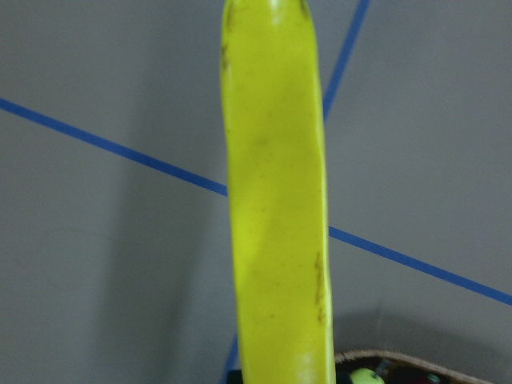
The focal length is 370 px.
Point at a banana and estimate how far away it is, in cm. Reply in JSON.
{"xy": [269, 60], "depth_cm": 12.8}
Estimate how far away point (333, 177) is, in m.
0.37
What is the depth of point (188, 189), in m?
0.38
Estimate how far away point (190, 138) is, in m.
0.37
